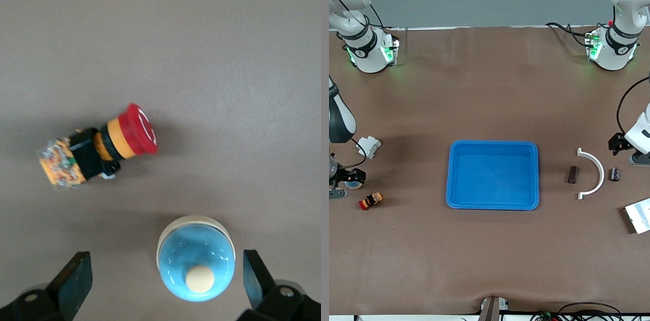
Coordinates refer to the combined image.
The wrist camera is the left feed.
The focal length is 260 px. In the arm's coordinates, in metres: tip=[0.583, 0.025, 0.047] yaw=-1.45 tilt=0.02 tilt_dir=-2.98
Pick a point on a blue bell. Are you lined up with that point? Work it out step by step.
Blue bell: at (196, 257)
Where the gripper would land: (169, 236)
Error right in the picture ≈ 0.020 m
Error up in the picture ≈ -0.011 m
Picture right, in the arm's axes = (cos(yaw), sin(yaw)) = (cos(-1.45), sin(-1.45)) = (0.121, -0.993)
Picture up, in the arm's axes = (-sin(yaw), cos(yaw)) = (0.993, 0.121)
Move = error right * picture right + error up * picture up = 0.020 * (0.121, -0.993) + (-0.011) * (0.993, 0.121) = (-0.009, -0.021) m
Target = tip + move = (0.583, 0.025) + (-0.009, -0.021) = (0.574, 0.004) m
Distance to move = sqrt((-0.009)^2 + (-0.021)^2) = 0.023 m
Lined up (within 0.02 m)? 0.023 >= 0.02, so no
